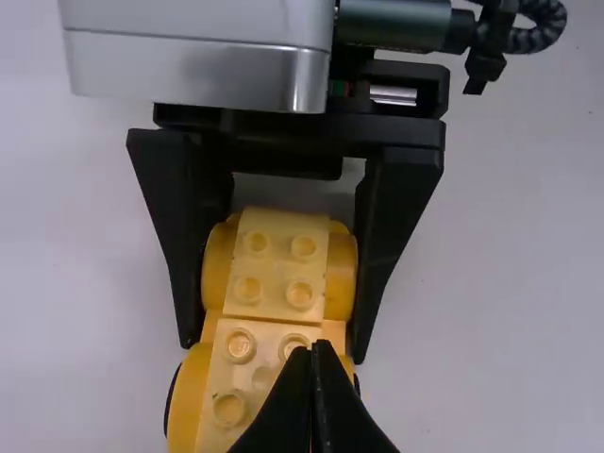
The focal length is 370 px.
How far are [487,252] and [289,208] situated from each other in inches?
3.85

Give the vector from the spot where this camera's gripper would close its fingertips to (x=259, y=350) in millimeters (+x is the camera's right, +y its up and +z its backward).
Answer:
(-16, -2, -16)

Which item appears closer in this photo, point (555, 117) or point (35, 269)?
point (35, 269)

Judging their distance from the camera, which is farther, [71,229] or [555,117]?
[555,117]

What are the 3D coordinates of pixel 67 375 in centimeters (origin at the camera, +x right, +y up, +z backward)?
(-9.3, -5.6, -14.0)

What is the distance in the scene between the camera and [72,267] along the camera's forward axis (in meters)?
0.161

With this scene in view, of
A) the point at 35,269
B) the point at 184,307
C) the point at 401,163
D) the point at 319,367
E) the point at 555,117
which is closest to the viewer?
the point at 319,367

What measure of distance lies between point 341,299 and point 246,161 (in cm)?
7.4

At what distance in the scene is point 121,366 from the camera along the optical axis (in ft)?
0.469

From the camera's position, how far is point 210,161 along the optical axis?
0.137 m

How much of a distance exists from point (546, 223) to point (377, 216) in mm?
121

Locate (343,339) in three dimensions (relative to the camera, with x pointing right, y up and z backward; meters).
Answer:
(0.012, -0.038, -0.127)

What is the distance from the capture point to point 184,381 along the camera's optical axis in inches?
4.30

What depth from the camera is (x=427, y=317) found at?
6.27 inches

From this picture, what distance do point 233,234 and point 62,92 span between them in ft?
0.524

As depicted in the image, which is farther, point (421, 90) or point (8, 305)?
point (8, 305)

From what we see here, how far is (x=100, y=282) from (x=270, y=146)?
0.099m

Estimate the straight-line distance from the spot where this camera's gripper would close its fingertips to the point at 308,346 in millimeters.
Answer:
15

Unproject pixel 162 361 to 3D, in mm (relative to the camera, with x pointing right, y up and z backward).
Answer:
(-58, -52, -145)

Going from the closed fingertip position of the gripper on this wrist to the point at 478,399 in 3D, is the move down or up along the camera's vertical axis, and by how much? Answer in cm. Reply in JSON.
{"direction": "down", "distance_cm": 3.3}

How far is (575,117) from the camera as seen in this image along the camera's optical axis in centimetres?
22.4

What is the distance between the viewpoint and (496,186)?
0.195 meters

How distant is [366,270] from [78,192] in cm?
14.7

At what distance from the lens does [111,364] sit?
14.3 centimetres

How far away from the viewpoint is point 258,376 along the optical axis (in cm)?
10.7

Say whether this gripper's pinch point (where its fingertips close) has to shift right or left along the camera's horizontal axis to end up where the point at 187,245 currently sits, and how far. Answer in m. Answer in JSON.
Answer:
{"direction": "left", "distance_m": 0.042}

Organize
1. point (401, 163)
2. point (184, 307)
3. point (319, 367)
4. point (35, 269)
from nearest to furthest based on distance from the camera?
point (319, 367) → point (401, 163) → point (184, 307) → point (35, 269)
